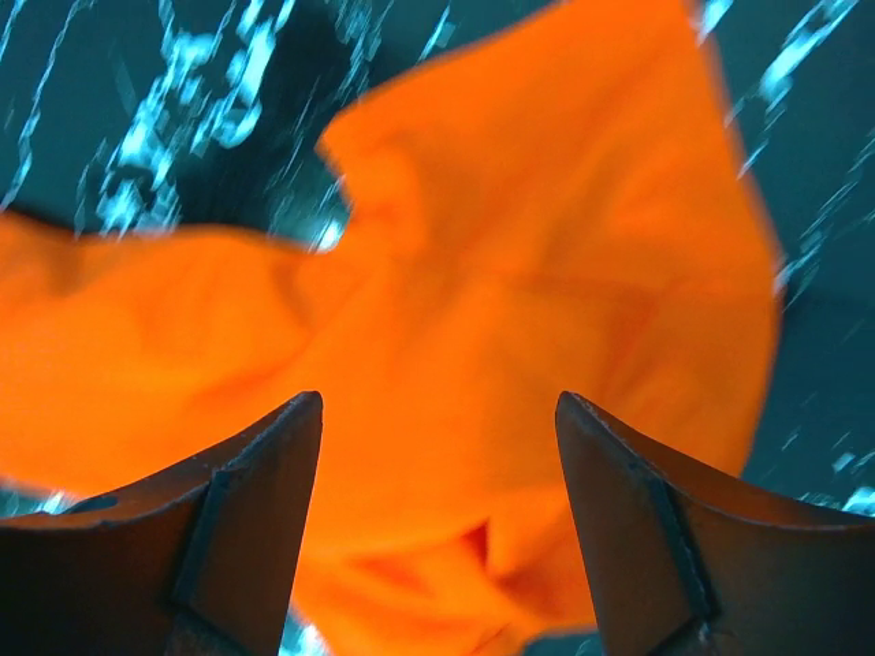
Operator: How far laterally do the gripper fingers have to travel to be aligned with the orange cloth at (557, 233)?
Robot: 4.7 cm to the right
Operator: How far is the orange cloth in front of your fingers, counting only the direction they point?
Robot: approx. 8.3 cm
